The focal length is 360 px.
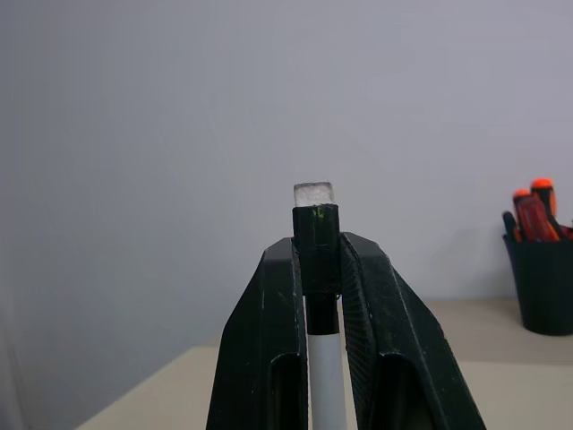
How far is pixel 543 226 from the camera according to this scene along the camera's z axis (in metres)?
0.412

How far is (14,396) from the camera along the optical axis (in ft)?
2.830

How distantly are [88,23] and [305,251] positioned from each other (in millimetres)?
942

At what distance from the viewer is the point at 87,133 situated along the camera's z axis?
833 mm

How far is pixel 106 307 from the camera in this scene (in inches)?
33.17

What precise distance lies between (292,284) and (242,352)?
0.017 metres

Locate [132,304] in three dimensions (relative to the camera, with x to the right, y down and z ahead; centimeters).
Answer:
(-35.2, 20.0, 81.6)

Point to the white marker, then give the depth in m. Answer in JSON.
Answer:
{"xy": [324, 375], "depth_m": 0.100}

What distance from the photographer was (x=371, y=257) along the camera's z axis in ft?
0.260

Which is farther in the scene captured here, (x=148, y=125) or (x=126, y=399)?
(x=148, y=125)

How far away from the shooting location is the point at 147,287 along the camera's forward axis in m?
0.800

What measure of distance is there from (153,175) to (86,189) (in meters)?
0.198

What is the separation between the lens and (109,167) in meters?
0.812

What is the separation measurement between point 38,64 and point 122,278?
56.7cm

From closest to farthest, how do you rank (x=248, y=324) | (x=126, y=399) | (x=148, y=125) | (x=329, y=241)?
(x=248, y=324) < (x=329, y=241) < (x=126, y=399) < (x=148, y=125)

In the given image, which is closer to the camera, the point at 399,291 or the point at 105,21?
the point at 399,291

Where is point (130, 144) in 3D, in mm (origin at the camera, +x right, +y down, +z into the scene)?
(-347, -165, 791)

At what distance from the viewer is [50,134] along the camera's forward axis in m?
0.878
